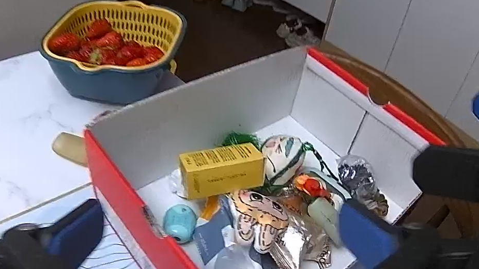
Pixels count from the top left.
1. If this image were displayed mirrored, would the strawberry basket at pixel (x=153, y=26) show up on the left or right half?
Right.
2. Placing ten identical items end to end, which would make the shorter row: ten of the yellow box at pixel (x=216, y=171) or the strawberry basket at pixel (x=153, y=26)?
The yellow box.
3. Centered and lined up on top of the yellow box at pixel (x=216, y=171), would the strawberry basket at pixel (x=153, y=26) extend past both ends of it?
Yes.
